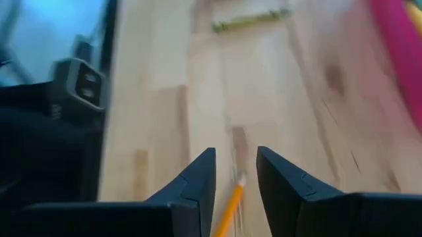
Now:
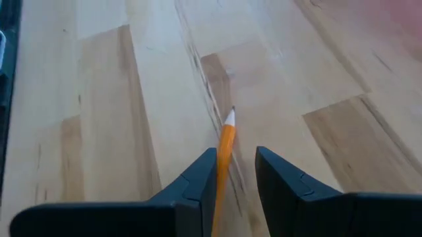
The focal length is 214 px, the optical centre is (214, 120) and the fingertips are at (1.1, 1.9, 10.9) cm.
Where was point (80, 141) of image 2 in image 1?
[147, 169]
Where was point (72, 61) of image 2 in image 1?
[147, 107]
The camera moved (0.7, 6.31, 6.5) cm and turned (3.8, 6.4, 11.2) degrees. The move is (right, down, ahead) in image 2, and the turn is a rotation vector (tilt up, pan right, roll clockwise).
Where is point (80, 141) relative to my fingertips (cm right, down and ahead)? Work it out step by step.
Match in image 1: (147, 169)
Lens distortion: small
Corrected for the turn = (147, 169) rotated by (-3.8, -6.4, -11.2) degrees = (131, 202)
Disparity in y = 202 - 141 = 61 px
Pixels from centre = 202 - 120 = 82 px
Depth = (focal length * move down - pixels from centre * move ahead) / disparity = (214 * 6.31 - 82 * 6.5) / 61 = (1350.34 - 533) / 61 = 817.34 / 61 = 13.4 cm
Right of the camera = (x - centre x) * depth / focal length = (80 - 214) * 13.4 / 214 = -8.4 cm
Down from the camera = (y - centre y) * depth / focal length = (141 - 120) * 13.4 / 214 = 1.3 cm
Offset = (right, down, depth) - fingertips = (-8.4, 1.3, 13.4) - (1.1, 1.9, 10.9) = (-9.5, -0.6, 2.5) cm
If I closed now, would that point be between the fingertips? no
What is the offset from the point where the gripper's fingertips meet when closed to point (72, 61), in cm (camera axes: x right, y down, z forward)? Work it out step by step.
Match in image 1: (147, 107)
Lens distortion: small
Corrected for the turn = (147, 107) rotated by (-3.8, -6.4, -11.2) degrees = (120, 137)
Disparity in y = 137 - 61 = 76 px
Pixels from centre = 137 - 120 = 17 px
Depth = (focal length * move down - pixels from centre * move ahead) / disparity = (214 * 6.31 - 17 * 6.5) / 76 = (1350.34 - 110.5) / 76 = 1239.84 / 76 = 16.3 cm
Right of the camera = (x - centre x) * depth / focal length = (72 - 214) * 16.3 / 214 = -10.8 cm
Down from the camera = (y - centre y) * depth / focal length = (61 - 120) * 16.3 / 214 = -4.5 cm
Offset = (right, down, depth) - fingertips = (-10.8, -4.5, 16.3) - (1.1, 1.9, 10.9) = (-11.9, -6.4, 5.4) cm
If I closed now, would that point be between the fingertips? no
